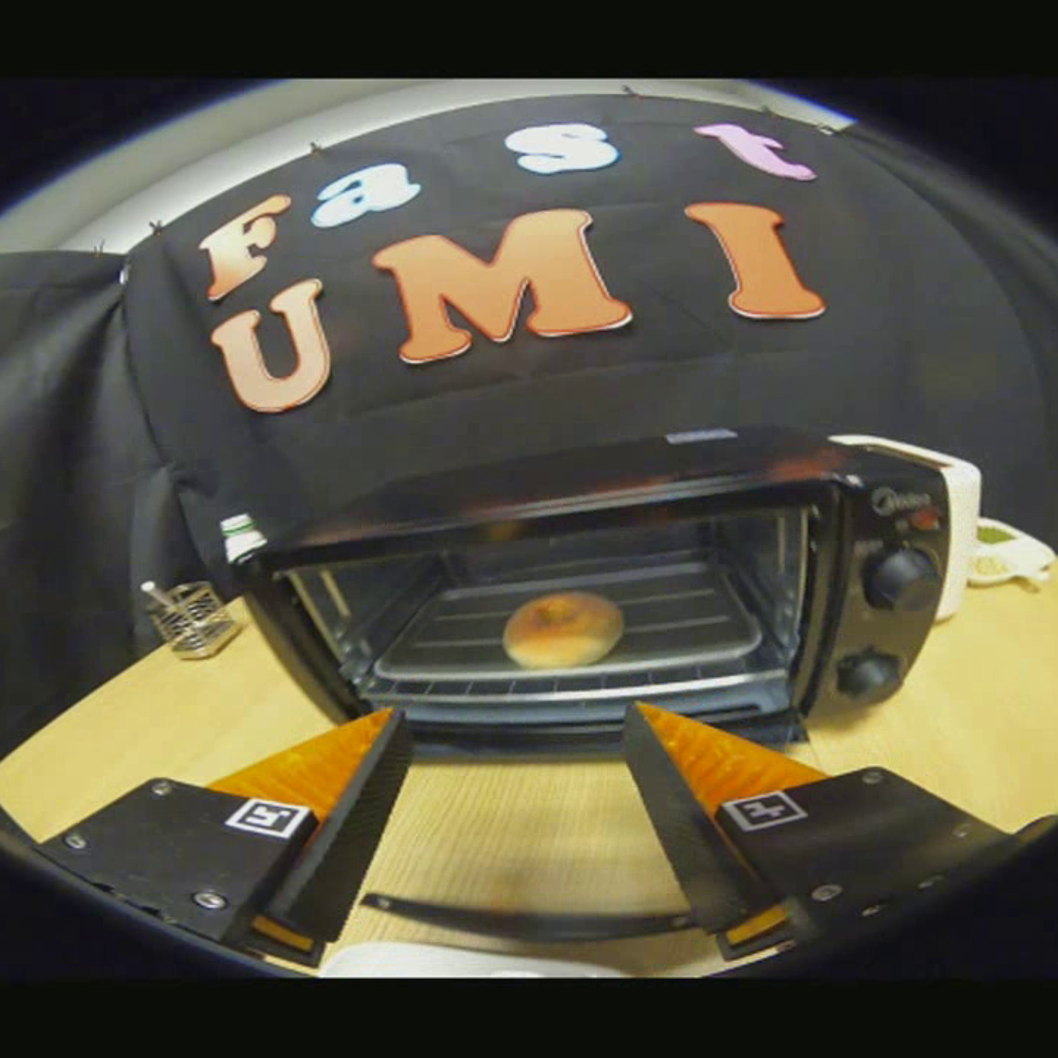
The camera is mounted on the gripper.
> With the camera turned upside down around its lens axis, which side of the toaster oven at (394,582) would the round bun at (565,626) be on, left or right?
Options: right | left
left
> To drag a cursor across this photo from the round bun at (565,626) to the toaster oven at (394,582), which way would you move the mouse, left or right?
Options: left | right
left
